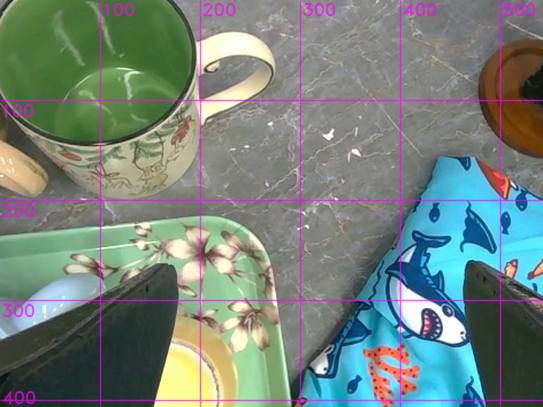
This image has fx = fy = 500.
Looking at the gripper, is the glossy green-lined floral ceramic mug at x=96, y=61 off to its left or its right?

Left

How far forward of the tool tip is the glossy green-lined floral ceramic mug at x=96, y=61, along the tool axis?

20.1 cm

